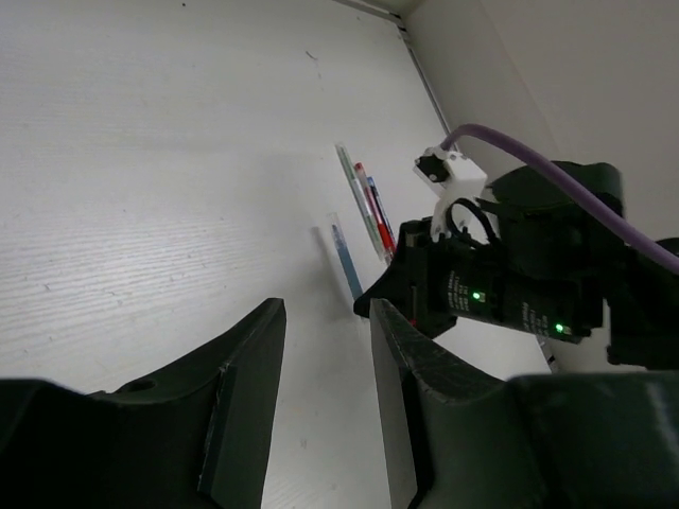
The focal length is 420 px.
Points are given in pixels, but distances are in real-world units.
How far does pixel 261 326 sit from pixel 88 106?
31.9 centimetres

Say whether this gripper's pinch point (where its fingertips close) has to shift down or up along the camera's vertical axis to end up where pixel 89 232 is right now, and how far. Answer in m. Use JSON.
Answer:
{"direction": "up", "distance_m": 0.036}

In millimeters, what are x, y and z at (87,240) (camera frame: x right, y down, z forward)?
(-184, -15, 297)

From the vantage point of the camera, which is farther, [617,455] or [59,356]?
[59,356]

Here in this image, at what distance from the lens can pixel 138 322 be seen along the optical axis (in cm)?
30.1

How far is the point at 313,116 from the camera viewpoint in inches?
19.87

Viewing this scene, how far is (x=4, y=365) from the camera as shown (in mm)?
246

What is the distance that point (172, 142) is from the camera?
368 millimetres

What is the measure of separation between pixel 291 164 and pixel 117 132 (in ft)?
0.566

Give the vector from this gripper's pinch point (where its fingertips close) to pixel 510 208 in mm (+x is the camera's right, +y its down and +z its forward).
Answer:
(107, -48, 99)

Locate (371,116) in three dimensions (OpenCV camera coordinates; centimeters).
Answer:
(4.2, -20.4, 58.6)

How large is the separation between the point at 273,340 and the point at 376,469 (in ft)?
1.042

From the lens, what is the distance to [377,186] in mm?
539

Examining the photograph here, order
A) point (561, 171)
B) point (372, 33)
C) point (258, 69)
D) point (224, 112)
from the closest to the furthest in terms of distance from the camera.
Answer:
point (561, 171), point (224, 112), point (258, 69), point (372, 33)

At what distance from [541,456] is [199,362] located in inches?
2.85

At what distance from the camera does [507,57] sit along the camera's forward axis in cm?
69.2

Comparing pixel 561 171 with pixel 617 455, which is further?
pixel 561 171

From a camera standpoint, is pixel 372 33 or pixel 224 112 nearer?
pixel 224 112

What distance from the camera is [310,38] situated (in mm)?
556

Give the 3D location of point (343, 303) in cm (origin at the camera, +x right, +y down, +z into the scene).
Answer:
(0.1, 4.5, 43.2)

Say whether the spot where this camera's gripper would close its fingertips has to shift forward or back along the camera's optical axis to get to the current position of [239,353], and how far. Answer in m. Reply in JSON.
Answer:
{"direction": "back", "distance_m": 0.057}

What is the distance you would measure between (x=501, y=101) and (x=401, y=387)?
0.751 metres

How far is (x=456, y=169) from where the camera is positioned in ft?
1.042

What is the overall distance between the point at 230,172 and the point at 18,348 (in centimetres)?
22.1

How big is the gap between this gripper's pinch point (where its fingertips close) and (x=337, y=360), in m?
0.266

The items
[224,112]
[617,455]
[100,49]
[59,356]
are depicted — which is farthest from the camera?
[224,112]

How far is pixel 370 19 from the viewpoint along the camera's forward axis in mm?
687
